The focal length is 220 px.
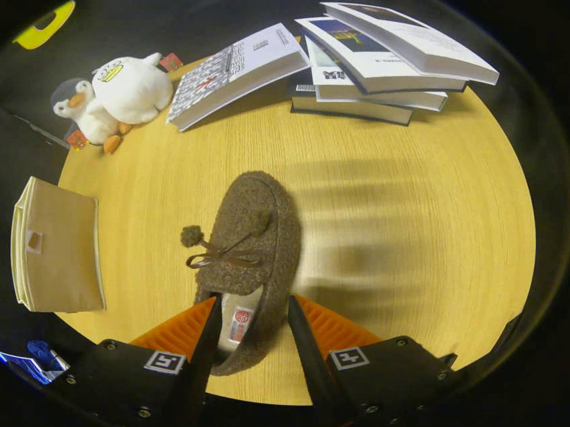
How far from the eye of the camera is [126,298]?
0.275m

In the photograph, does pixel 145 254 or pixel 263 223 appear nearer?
pixel 263 223

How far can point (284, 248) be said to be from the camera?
0.186 meters

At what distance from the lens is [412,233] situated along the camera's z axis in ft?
0.727

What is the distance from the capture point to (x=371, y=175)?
24.8 centimetres

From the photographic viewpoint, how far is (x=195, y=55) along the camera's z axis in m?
0.377

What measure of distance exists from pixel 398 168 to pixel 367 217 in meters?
0.085

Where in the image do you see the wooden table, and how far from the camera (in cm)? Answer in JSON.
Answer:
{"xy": [421, 233], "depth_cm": 21.9}

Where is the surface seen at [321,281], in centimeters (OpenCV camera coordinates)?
(4.2, 8.6, 23.0)

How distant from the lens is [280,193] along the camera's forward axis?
0.207 metres

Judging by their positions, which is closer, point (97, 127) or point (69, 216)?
point (69, 216)

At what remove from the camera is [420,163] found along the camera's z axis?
0.237 meters

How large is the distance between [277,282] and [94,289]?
372mm

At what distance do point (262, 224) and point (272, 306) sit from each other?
0.081 meters

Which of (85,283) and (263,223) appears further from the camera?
(85,283)

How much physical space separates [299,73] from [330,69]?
0.225ft

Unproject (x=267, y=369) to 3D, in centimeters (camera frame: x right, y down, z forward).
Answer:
(-1.3, 22.8, 21.1)

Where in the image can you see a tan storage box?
(60,247)

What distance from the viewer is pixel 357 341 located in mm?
85
